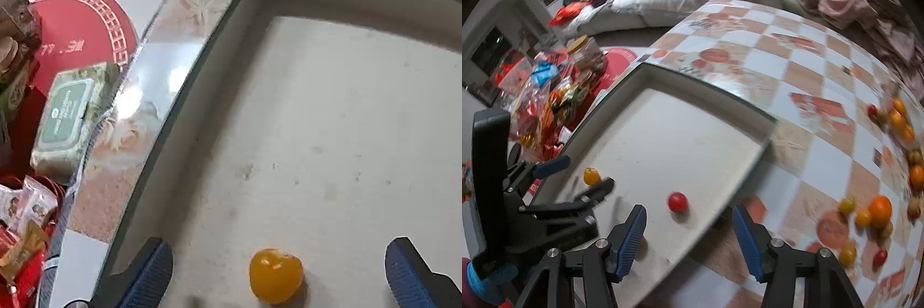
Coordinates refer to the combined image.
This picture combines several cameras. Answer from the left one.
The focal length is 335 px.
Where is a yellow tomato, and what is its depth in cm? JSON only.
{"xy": [276, 275], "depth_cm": 11.9}
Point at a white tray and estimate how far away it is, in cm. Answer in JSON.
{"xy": [411, 10], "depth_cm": 18.5}
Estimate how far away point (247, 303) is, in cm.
13.1
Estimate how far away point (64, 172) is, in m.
0.323
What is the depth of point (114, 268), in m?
0.114
